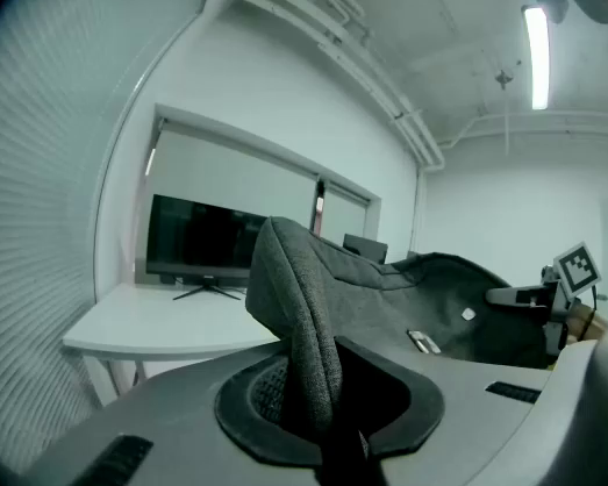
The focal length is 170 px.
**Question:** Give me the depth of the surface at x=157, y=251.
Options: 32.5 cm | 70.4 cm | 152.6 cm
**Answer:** 70.4 cm

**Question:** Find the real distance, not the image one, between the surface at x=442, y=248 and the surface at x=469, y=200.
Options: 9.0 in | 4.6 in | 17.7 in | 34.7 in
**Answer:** 34.7 in

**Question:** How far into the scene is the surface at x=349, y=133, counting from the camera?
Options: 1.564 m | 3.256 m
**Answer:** 1.564 m

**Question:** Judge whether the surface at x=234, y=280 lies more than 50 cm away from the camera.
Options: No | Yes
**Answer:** Yes

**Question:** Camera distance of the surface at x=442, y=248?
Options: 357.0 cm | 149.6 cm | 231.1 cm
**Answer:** 231.1 cm

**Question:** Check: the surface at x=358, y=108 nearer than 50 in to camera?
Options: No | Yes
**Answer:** No

